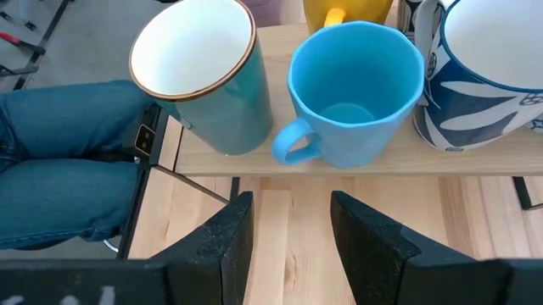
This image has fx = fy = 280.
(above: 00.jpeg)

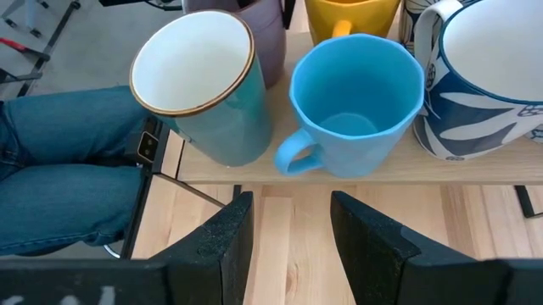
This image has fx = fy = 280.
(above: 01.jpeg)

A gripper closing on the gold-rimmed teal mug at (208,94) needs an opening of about 9.0 cm.
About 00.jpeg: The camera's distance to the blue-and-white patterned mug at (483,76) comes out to 15.4 cm.
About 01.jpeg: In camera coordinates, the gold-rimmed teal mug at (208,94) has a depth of 19.1 cm.
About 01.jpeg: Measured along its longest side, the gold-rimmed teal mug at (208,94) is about 12.8 cm.
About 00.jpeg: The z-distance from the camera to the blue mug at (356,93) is 26.8 cm.
